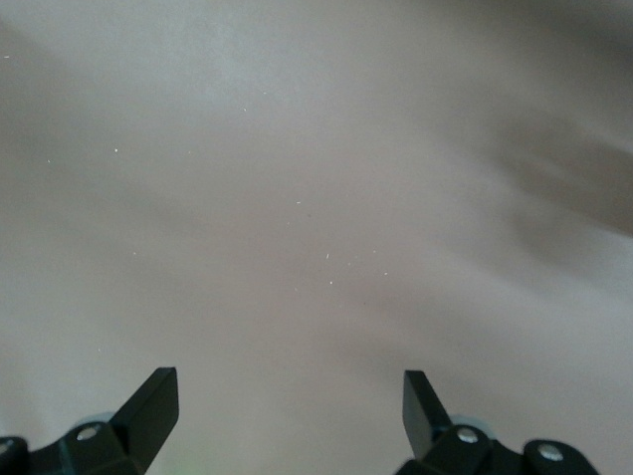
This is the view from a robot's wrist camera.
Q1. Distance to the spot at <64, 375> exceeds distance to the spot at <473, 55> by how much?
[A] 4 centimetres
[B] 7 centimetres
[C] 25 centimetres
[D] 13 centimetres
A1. D

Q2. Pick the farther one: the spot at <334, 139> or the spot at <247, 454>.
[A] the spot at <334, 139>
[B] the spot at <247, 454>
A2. B

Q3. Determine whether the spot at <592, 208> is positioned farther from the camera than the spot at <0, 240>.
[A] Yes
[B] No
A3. B

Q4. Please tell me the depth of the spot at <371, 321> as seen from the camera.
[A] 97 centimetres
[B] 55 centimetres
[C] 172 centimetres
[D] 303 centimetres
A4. B

